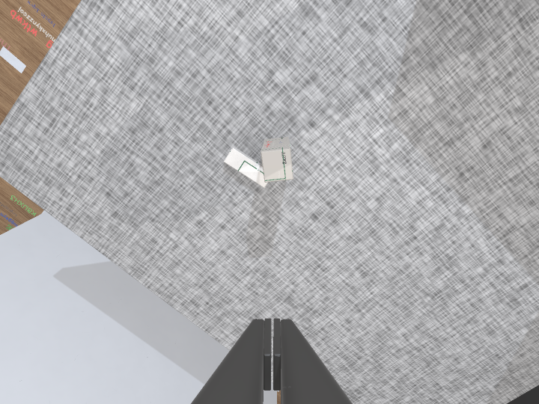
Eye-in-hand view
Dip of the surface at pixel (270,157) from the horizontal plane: 0 deg
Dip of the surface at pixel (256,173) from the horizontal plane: 0 deg
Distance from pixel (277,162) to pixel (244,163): 3.0 inches
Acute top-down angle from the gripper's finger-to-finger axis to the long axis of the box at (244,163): 33 deg
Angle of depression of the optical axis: 71 deg
